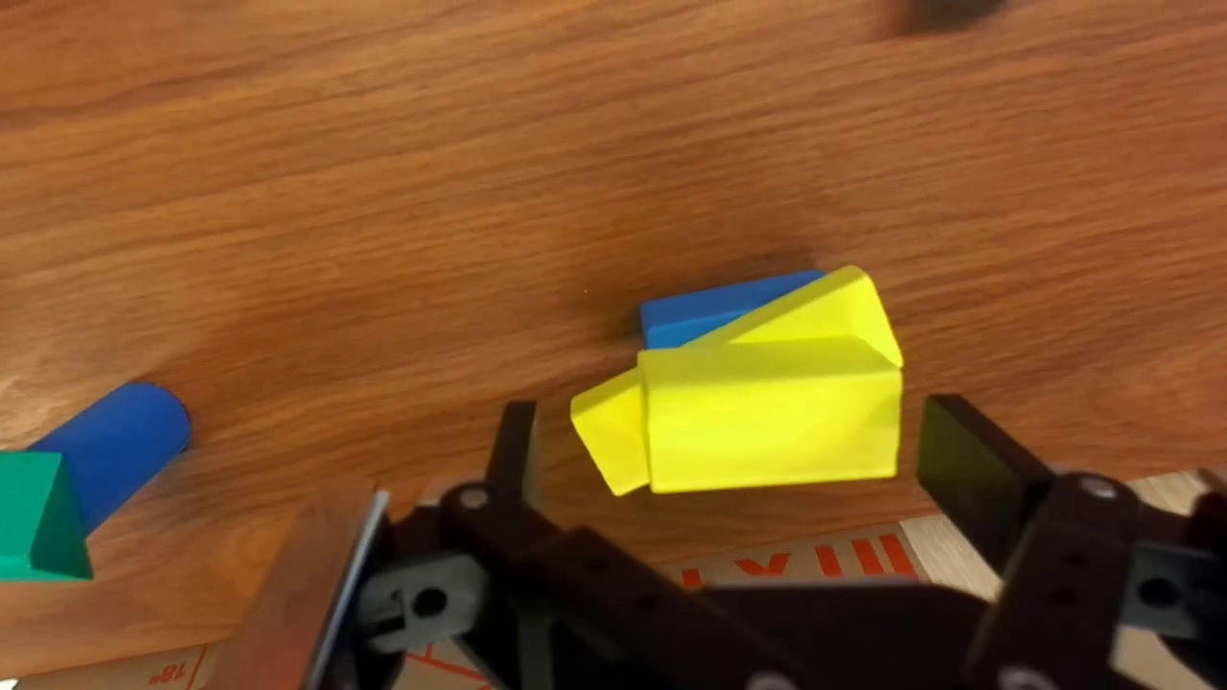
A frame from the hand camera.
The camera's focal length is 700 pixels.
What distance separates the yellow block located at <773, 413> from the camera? Roughly 16.7 centimetres
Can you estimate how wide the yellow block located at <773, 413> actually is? Roughly 3.5 centimetres
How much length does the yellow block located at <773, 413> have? Roughly 5.9 centimetres
